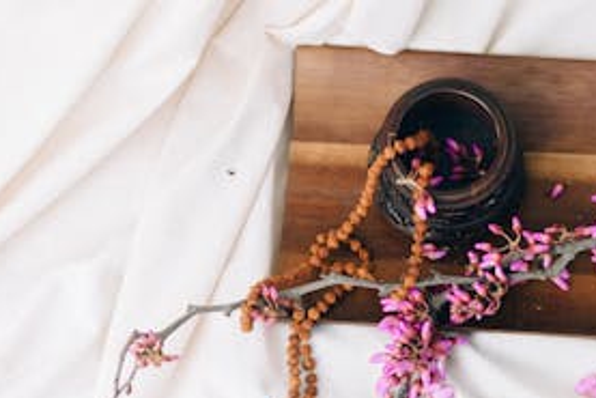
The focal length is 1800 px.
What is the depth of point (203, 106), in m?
1.056
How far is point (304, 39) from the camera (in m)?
1.051
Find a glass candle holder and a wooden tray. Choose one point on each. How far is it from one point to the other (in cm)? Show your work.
Glass candle holder: at (455, 158), depth: about 101.8 cm
Wooden tray: at (579, 155), depth: about 103.4 cm
Gap in the image plane: about 7.1 cm
Depth gap = 103.4 - 101.8 = 1.6 cm
Straight-line distance = sqrt(gap in the image plane^2 + depth gap^2) = sqrt(7.1^2 + 1.6^2) = 7.3 cm
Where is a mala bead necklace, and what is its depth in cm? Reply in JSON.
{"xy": [328, 300], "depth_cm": 101.9}
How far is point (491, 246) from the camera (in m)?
1.016
